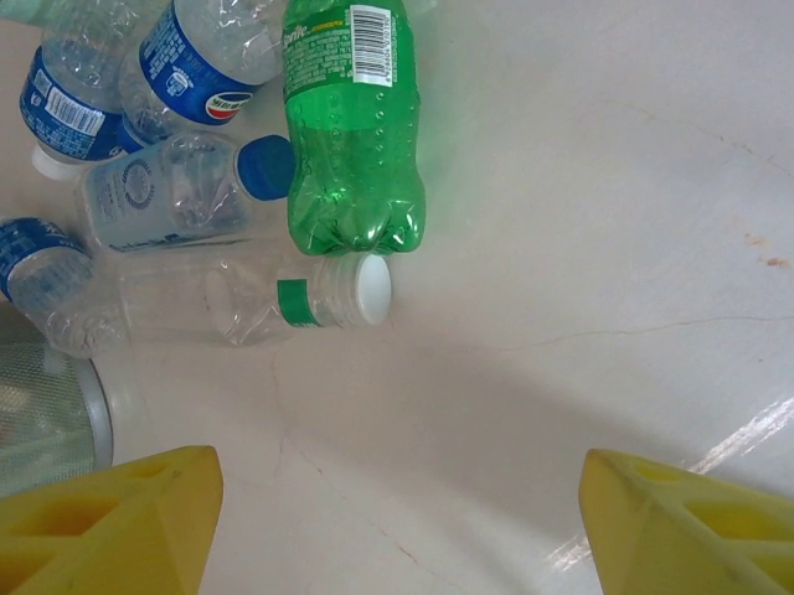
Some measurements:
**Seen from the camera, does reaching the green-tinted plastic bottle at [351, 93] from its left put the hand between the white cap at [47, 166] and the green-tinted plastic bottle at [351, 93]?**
yes

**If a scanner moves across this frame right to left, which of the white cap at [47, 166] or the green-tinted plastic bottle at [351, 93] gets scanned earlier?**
the green-tinted plastic bottle

